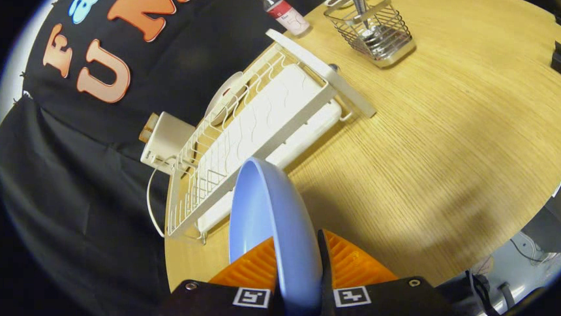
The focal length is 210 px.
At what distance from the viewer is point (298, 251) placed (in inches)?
3.62

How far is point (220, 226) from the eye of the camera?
35.8cm

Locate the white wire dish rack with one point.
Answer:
(256, 130)

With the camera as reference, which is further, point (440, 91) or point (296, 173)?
point (296, 173)

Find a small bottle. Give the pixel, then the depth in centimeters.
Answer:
(282,13), 39.3 centimeters

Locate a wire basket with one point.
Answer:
(373, 33)

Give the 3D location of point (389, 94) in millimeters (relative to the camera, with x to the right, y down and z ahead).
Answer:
(125, -83, 215)

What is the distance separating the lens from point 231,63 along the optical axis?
69.9 cm

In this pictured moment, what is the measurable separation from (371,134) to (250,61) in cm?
65.6

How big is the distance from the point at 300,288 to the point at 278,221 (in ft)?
0.133

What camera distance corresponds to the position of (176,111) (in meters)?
0.819

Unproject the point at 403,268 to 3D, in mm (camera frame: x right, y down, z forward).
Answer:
(96, 105, 130)

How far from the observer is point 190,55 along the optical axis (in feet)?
2.108

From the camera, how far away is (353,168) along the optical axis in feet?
0.708

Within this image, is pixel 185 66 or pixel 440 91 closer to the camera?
pixel 440 91

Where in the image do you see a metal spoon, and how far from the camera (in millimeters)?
(360, 3), 148 millimeters

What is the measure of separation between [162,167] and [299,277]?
619 millimetres

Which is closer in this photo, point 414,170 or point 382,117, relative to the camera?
point 414,170

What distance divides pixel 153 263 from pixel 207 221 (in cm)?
72.7

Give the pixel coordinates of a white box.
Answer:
(164,140)

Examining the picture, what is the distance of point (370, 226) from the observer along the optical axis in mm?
173

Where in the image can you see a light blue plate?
[269,222]

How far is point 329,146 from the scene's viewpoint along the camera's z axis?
25.8 centimetres
